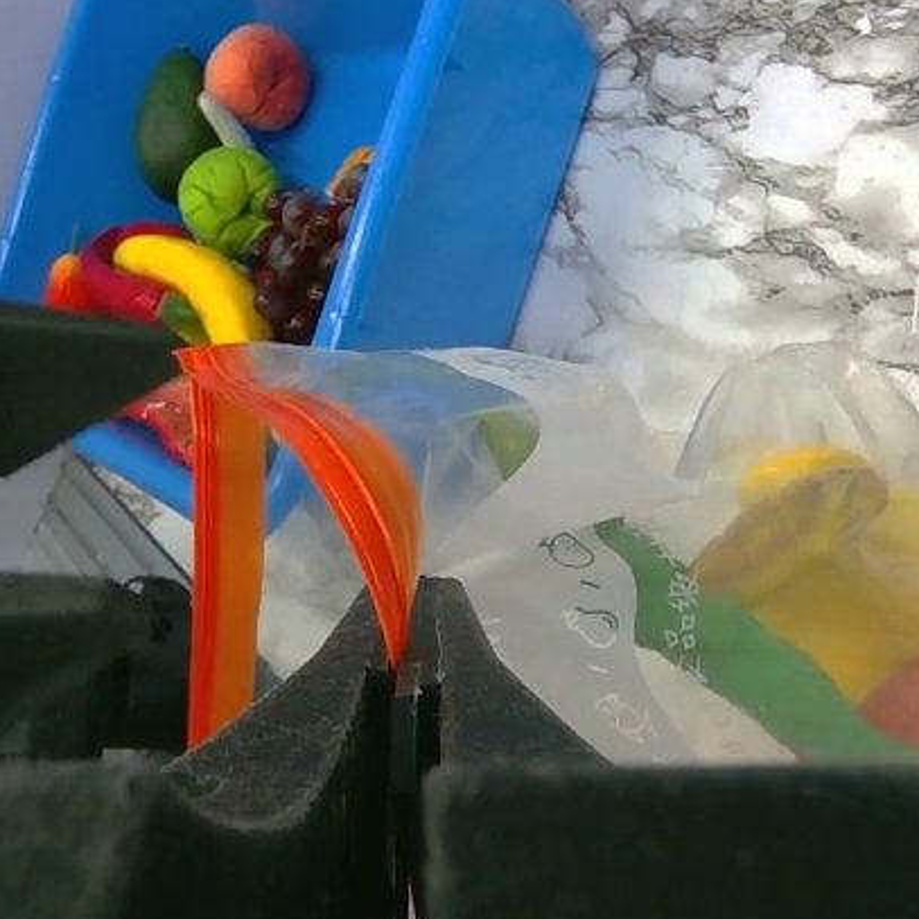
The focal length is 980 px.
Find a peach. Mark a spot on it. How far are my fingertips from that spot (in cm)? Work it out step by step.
Where the fingertips would meet: at (413, 592), depth ≈ 14.9 cm
Peach: at (256, 68), depth ≈ 60.8 cm
Ahead = object depth - fingertip depth = 60.8 - 14.9 = 45.9 cm
Right of the fingertips ≈ -12.0 cm
Down from the fingertips ≈ -27.0 cm
Distance = √(ahead² + right² + down²) = √(45.9² + (-12.0)² + (-27.0)²) = 54.6 cm
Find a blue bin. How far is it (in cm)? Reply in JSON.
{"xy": [427, 19], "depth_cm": 37.1}
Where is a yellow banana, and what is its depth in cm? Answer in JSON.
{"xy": [188, 267], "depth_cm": 55.3}
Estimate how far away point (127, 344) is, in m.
0.209
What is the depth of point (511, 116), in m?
0.429
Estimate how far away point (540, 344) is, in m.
0.471
